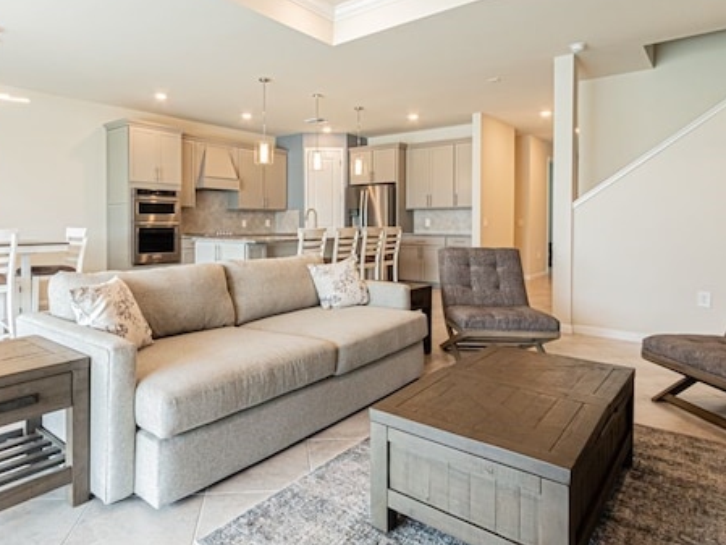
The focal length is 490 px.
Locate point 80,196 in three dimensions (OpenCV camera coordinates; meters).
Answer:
(-3.51, -0.94, 5.77)

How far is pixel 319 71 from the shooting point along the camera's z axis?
481 centimetres

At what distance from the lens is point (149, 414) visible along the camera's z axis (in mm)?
1762

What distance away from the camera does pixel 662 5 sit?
365 centimetres

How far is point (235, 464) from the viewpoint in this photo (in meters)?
2.06

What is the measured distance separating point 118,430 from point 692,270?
14.9 ft

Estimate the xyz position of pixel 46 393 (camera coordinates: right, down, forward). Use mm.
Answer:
(-1124, 429, 1669)

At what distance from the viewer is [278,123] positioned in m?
7.36

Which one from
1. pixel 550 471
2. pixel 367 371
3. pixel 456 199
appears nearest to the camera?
pixel 550 471

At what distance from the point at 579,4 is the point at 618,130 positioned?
2410mm

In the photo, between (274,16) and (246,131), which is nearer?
(274,16)

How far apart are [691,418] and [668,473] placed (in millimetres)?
828

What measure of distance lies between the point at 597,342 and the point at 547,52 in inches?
103

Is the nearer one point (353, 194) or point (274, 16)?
point (274, 16)

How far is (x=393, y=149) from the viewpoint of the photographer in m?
7.77

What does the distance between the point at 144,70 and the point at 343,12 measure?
6.93ft

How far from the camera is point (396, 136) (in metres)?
8.50

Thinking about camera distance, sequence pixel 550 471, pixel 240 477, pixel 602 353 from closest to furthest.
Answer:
1. pixel 550 471
2. pixel 240 477
3. pixel 602 353

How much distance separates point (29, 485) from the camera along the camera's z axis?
1657 mm

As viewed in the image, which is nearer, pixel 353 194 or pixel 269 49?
pixel 269 49

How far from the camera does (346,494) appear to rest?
78.8 inches

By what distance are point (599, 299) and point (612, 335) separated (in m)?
0.34

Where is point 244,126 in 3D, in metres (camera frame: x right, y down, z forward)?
(-1.90, -2.32, 7.64)
